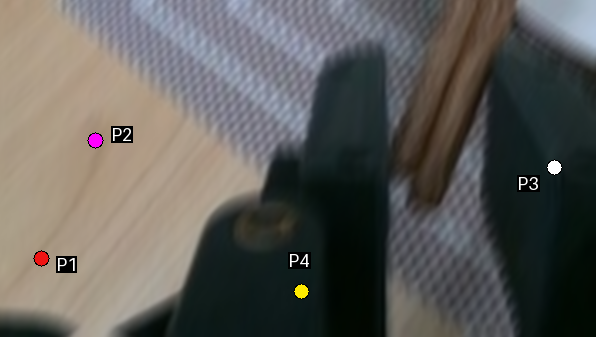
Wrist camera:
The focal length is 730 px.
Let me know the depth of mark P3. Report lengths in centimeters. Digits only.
7.3

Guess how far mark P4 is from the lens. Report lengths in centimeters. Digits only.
6.4

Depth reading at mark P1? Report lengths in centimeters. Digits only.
15.3

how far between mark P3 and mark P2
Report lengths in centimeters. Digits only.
11.1

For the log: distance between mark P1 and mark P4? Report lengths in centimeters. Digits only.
10.3

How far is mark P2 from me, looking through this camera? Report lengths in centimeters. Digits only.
16.0

